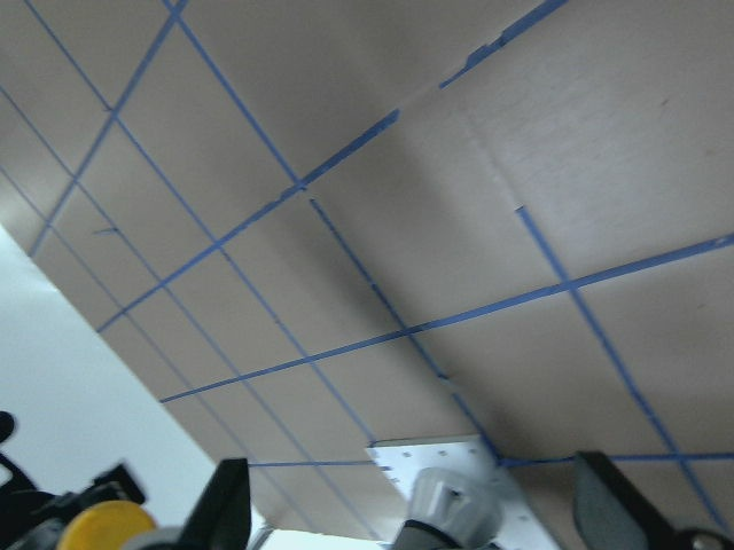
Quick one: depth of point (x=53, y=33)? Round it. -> 76 cm.
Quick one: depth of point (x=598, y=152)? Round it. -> 46 cm.
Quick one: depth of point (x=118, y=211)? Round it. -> 94 cm.
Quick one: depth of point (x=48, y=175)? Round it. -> 100 cm.
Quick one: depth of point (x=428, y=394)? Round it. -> 78 cm.
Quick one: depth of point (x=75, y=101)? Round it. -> 82 cm.
